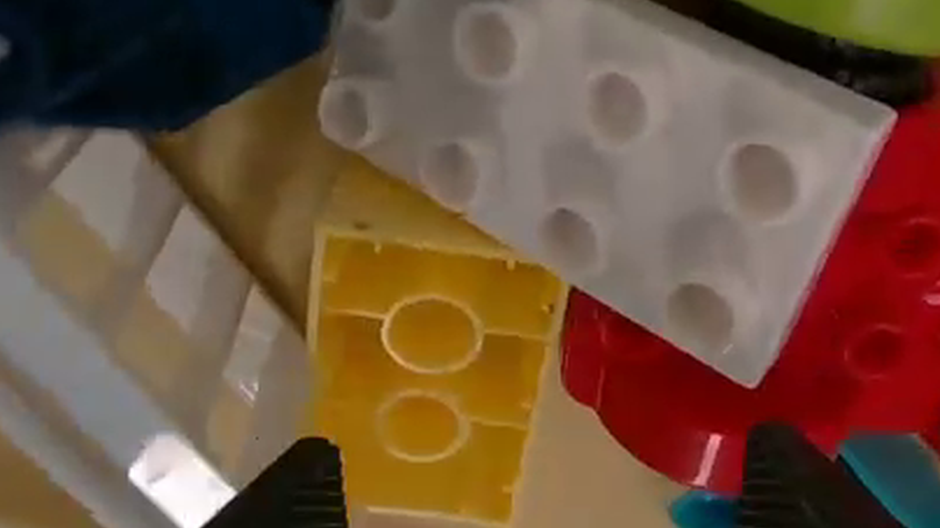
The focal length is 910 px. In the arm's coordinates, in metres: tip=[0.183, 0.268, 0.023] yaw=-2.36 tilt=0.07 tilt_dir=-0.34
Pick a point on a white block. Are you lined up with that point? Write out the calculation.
White block: pixel (589, 131)
Where the gripper would land: (549, 333)
Gap right in the image: about 0.004 m
Gap up in the image: about 0.031 m
Image right, in the arm's axes = (cos(yaw), sin(yaw)) = (cos(-2.36), sin(-2.36)) = (-0.710, -0.704)
Image up, in the arm's axes = (-sin(yaw), cos(yaw)) = (0.704, -0.710)
Move = gap right * image right + gap up * image up = 0.004 * (-0.710, -0.704) + 0.031 * (0.704, -0.710) = (0.019, -0.025) m
New position = tip + move = (0.183, 0.268) + (0.019, -0.025) = (0.202, 0.243) m
Distance to move = sqrt(0.019^2 + (-0.025)^2) = 0.031 m
Lined up (within 0.02 m)? 0.031 >= 0.02, so no
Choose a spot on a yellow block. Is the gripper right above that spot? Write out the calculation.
Yellow block: pixel (429, 377)
Where the gripper would land: (549, 333)
Gap right in the image: about -0.017 m
Gap up in the image: about -0.009 m
Image right, in the arm's axes = (cos(yaw), sin(yaw)) = (cos(-2.36), sin(-2.36)) = (-0.710, -0.704)
Image up, in the arm's axes = (-sin(yaw), cos(yaw)) = (0.704, -0.710)
Move = gap right * image right + gap up * image up = -0.017 * (-0.710, -0.704) + (-0.009) * (0.704, -0.710) = (0.006, 0.018) m
New position = tip + move = (0.183, 0.268) + (0.006, 0.018) = (0.189, 0.286) m
Distance to move = sqrt(0.006^2 + 0.018^2) = 0.019 m
Lined up (within 0.02 m)? 0.019 < 0.02, so yes
